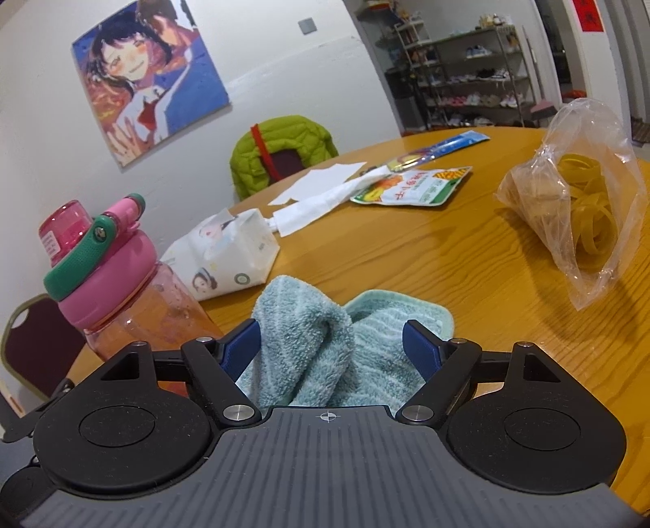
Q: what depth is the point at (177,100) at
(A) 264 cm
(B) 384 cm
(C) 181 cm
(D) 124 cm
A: D
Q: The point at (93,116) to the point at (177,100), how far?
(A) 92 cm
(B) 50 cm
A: B
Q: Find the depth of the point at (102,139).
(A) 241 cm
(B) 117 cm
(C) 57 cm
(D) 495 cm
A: B
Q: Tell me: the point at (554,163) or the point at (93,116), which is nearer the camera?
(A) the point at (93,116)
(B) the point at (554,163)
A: B
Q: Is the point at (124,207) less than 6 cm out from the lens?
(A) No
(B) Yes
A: A
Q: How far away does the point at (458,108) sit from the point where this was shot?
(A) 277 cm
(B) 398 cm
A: A
